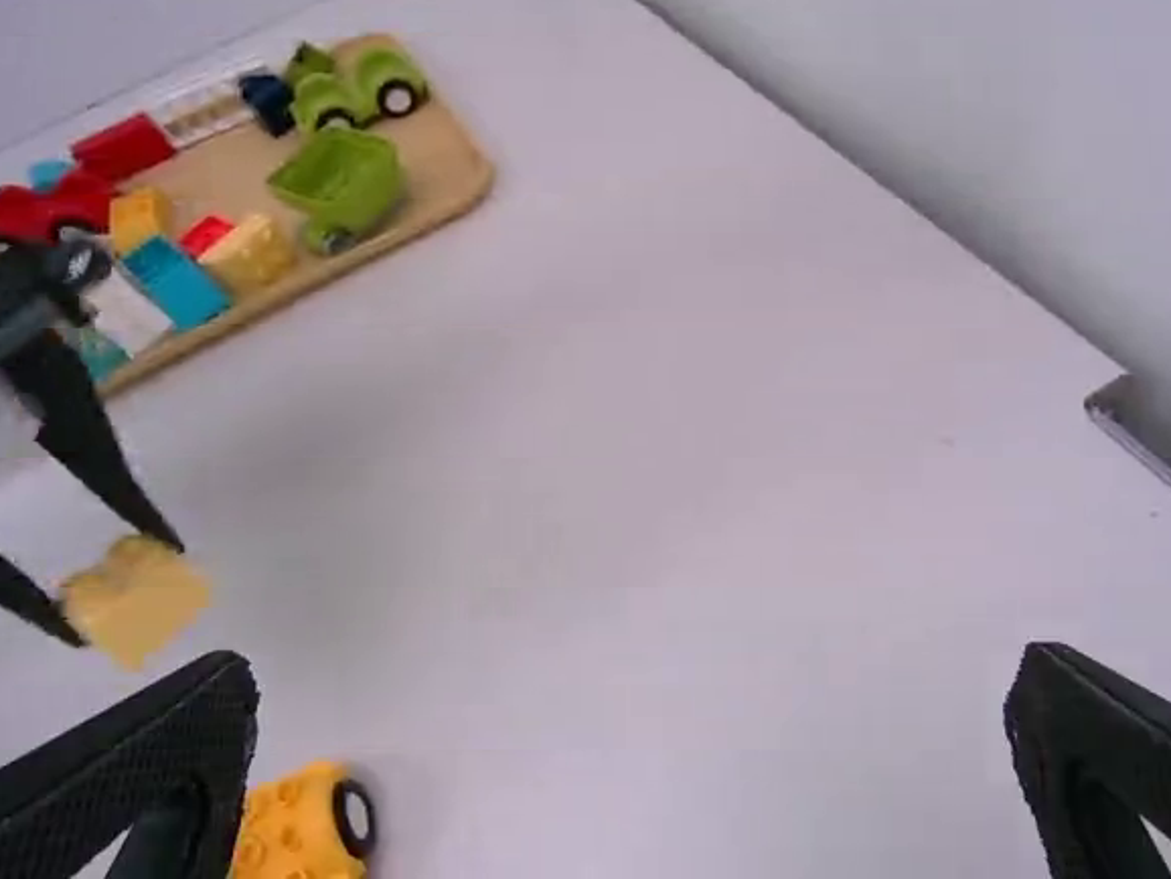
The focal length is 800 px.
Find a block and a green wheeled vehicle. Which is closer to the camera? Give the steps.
Block: pixel (128, 604), depth ≈ 23.8 cm
Green wheeled vehicle: pixel (343, 179), depth ≈ 51.7 cm
Depths: 23.8 < 51.7
Closer: block
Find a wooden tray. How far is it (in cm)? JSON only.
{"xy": [217, 175], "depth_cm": 59.5}
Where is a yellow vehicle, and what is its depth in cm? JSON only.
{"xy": [308, 823], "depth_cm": 28.2}
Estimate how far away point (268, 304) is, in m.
0.488
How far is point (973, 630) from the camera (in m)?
0.304
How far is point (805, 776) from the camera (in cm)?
28.5
